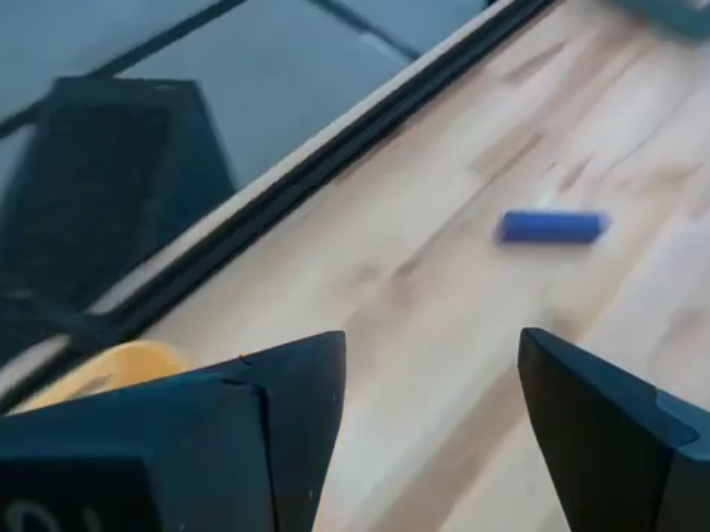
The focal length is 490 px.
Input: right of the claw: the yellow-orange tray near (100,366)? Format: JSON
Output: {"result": false}
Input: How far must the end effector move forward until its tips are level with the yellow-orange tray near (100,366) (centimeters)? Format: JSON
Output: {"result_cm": 13.1}
